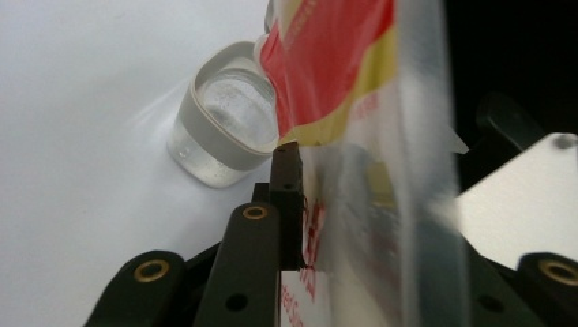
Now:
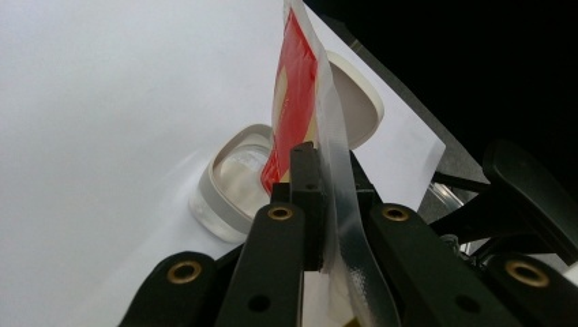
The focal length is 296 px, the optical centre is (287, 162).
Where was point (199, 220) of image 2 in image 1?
[181, 163]
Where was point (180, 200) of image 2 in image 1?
[158, 141]
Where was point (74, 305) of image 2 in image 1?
[35, 252]
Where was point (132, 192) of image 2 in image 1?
[101, 129]
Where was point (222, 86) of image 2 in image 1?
[203, 19]
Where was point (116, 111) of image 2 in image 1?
[77, 36]
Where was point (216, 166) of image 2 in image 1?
[198, 88]
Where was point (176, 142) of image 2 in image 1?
[151, 77]
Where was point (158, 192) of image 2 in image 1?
[132, 131]
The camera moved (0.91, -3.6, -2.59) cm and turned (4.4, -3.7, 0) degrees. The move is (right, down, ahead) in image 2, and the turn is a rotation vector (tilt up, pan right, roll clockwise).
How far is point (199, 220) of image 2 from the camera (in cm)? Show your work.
Match in image 1: (181, 163)
Lens distortion: small
With the camera's turn undone = (181, 163) rotated by (-4.4, 3.7, 0) degrees = (202, 186)
Parallax in y = 186 - 220 = -34 px
Pixels from centre = 186 - 162 = 24 px
Depth = (focal length · move down - pixels from centre · move ahead) / parallax = (296 · (-3.6) - 24 · (-2.59)) / (-34) = (-1065.6 - (-62.16)) / (-34) = -1003.44 / (-34) = 29.5 cm
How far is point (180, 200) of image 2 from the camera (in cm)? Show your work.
Match in image 1: (158, 141)
Lens distortion: small
With the camera's turn undone = (158, 141) rotated by (-4.4, 3.7, 0) degrees = (180, 164)
Parallax in y = 164 - 200 = -36 px
Pixels from centre = 164 - 162 = 2 px
Depth = (focal length · move down - pixels from centre · move ahead) / parallax = (296 · (-3.6) - 2 · (-2.59)) / (-36) = (-1065.6 - (-5.18)) / (-36) = -1060.42 / (-36) = 29.5 cm
